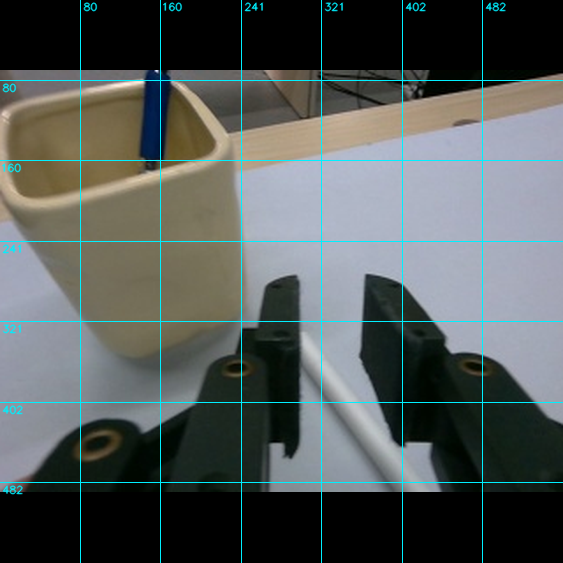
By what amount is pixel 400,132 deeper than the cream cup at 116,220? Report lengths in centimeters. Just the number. 27.1
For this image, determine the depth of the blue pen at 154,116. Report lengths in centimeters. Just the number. 17.4
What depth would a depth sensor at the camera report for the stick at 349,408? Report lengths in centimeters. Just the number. 19.1
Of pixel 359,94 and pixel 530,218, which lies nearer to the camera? pixel 530,218
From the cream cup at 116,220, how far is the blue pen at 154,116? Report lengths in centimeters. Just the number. 6.1
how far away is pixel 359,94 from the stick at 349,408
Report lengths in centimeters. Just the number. 191.3
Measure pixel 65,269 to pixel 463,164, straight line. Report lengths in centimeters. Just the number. 33.0
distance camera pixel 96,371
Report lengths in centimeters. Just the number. 21.1
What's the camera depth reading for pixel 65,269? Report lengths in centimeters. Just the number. 15.0
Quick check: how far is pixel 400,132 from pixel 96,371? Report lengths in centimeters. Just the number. 37.3
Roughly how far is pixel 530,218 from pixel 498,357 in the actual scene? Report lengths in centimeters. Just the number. 14.3
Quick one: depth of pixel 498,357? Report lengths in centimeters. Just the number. 21.7
